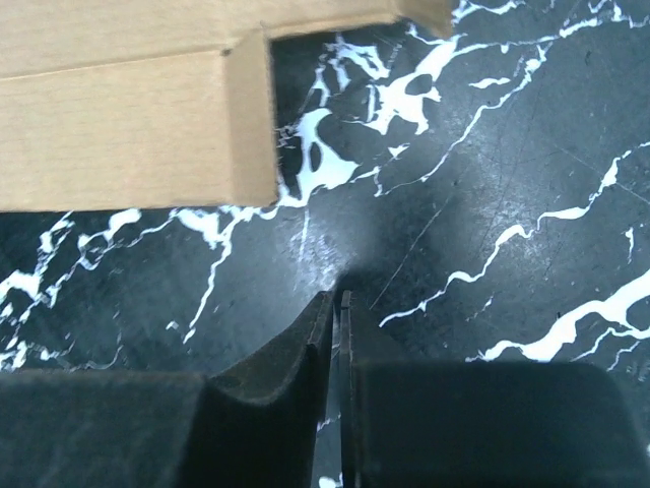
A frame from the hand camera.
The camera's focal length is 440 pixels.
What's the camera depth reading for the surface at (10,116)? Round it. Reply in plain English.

Looks like 18 centimeters.

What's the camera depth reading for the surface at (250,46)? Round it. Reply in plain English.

Looks like 15 centimeters.

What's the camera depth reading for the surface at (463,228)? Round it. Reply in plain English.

Looks like 15 centimeters.

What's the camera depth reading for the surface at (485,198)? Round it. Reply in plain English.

Looks like 15 centimeters.

